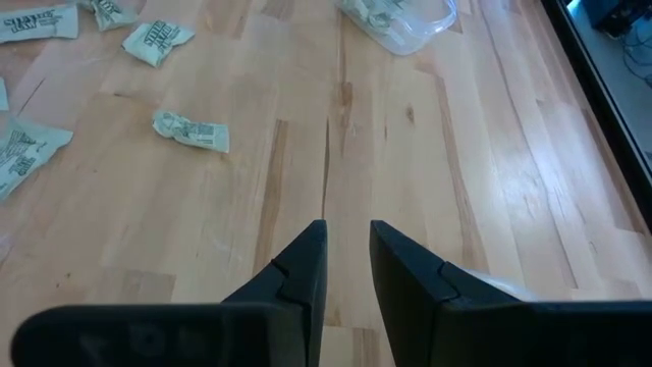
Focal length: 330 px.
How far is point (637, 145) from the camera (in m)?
0.384
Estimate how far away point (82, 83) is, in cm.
23.8
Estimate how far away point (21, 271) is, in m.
0.176
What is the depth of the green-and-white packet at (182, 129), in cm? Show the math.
Real size: about 5.2 cm
Edge pixels: (153, 122), (228, 140)
Size in pixels = sqrt((228 - 153)^2 + (140 - 122)^2) = 77 px
Depth = focal length * real size / size in pixels = 330 * 5.2 / 77 = 22.3 cm
